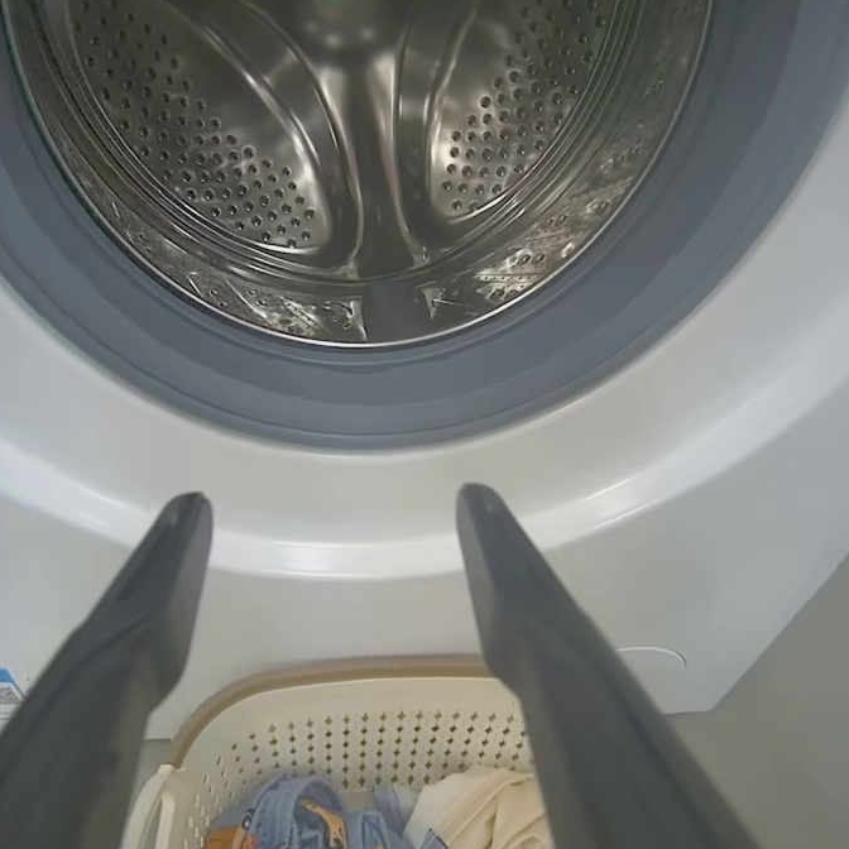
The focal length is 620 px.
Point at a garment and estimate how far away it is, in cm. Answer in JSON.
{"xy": [293, 826], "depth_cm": 36.2}
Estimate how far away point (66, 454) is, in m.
0.291
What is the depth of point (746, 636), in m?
0.400
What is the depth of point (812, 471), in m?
0.303
